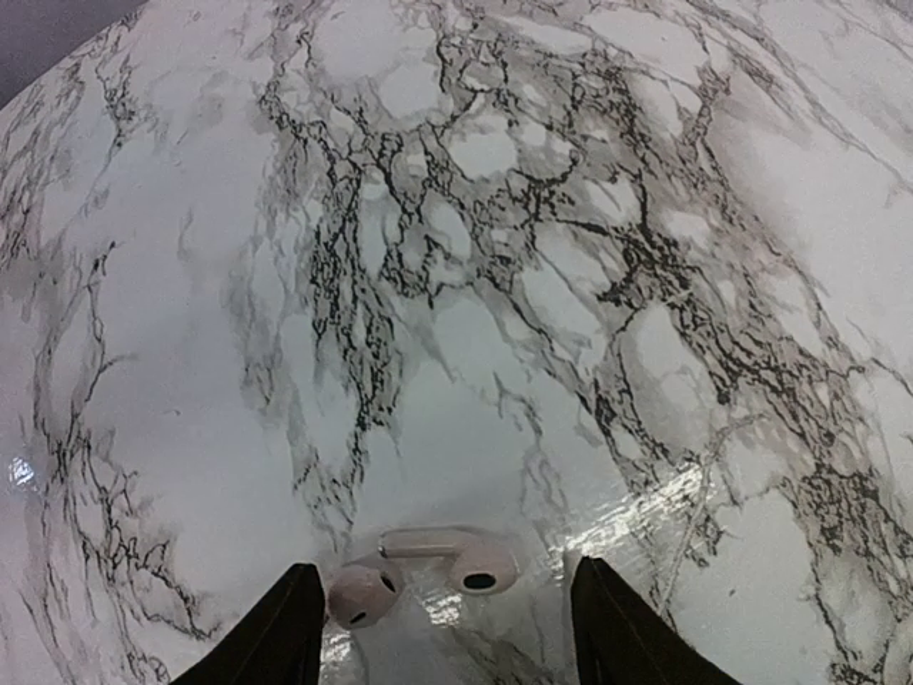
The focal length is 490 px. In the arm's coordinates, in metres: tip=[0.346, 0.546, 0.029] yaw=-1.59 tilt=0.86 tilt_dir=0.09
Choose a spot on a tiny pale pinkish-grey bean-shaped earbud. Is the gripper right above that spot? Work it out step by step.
Tiny pale pinkish-grey bean-shaped earbud: pixel (365, 588)
Spot straight below the gripper: (454, 584)
Gap right in the image: about -0.019 m
Gap up in the image: about -0.001 m
Image right, in the arm's axes = (cos(yaw), sin(yaw)) = (cos(-1.59), sin(-1.59)) = (-0.019, -1.000)
Image up, in the arm's axes = (-sin(yaw), cos(yaw)) = (1.000, -0.019)
Move = gap right * image right + gap up * image up = -0.019 * (-0.019, -1.000) + (-0.001) * (1.000, -0.019) = (-0.001, 0.019) m
Target = tip + move = (0.346, 0.546) + (-0.001, 0.019) = (0.345, 0.565) m
Length of the move = sqrt((-0.001)^2 + 0.019^2) = 0.019 m
Lined up (within 0.02 m)? 0.019 < 0.02, so yes
